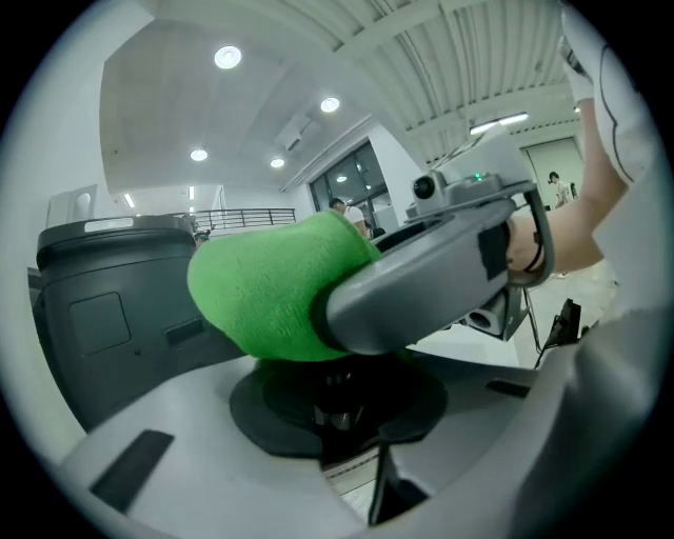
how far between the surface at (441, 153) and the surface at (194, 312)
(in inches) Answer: Approximately 187.9 inches.
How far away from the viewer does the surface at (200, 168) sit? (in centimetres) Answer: 362.1 centimetres.
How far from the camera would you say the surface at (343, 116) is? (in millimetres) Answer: The camera is 3580 millimetres from the surface at (343, 116).
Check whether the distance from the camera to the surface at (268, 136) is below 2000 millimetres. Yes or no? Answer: No
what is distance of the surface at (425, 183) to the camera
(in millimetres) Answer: I'd estimate 114 millimetres.
